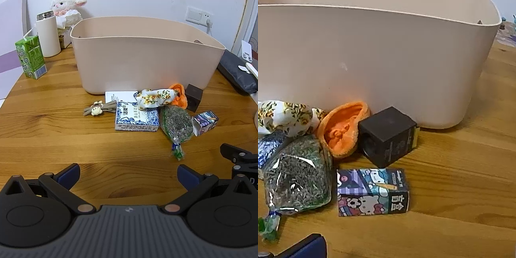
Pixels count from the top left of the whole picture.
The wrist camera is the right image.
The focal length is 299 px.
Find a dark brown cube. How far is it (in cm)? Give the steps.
Position in the image: (389, 137)
Endpoints: (362, 151), (412, 120)
Span in the image = √((412 − 362)² + (151 − 120)²) = 59 px
Physical span ≈ 5.0 cm
Depth = focal length × physical span ÷ span in the image = 299 × 5.0 ÷ 59 = 25.3 cm
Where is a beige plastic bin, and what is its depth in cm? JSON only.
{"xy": [348, 56], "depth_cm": 22.4}
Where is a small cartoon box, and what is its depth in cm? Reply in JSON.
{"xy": [372, 193], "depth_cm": 20.3}
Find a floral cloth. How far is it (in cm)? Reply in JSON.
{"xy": [280, 118], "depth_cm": 18.9}
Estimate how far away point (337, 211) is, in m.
0.213
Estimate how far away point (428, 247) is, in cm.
20.6
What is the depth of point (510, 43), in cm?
54.3
